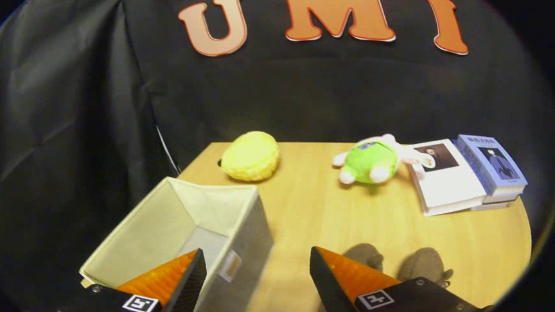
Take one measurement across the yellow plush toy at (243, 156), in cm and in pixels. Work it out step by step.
True size: about 15.5 cm
Edges: (221, 156), (279, 156)
Size in pixels = 279 - 221 = 58 px
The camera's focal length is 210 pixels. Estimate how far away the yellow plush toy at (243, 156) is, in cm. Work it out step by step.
Distance from the camera = focal length * true size / size in pixels = 210 * 15.5 / 58 = 56.1 cm
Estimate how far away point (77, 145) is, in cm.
59.5
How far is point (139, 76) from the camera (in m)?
0.831
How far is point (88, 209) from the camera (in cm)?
61.9
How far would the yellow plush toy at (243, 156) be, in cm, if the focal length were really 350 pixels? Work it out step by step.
Distance from the camera = focal length * true size / size in pixels = 350 * 15.5 / 58 = 93.5 cm
